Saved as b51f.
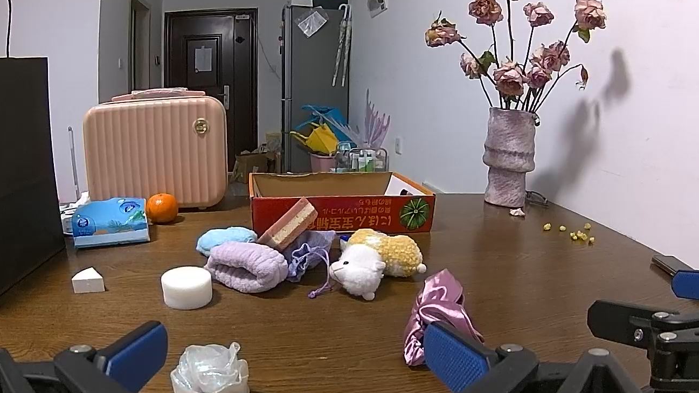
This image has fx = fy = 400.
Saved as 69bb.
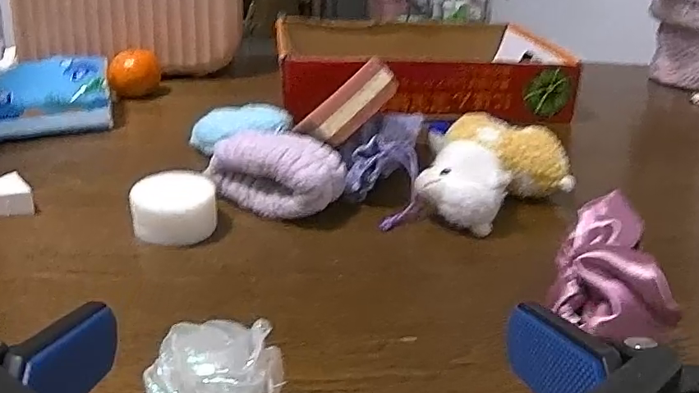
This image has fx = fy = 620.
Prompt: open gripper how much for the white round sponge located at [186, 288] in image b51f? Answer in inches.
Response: 2

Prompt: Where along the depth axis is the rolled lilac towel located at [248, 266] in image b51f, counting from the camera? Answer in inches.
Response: 19

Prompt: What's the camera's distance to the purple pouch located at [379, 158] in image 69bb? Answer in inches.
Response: 18

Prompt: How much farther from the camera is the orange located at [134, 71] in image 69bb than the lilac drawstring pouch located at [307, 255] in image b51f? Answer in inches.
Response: 8

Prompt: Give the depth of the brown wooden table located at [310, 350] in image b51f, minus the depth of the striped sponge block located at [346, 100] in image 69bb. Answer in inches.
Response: -3

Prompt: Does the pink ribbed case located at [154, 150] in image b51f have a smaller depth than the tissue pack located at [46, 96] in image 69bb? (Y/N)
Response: N

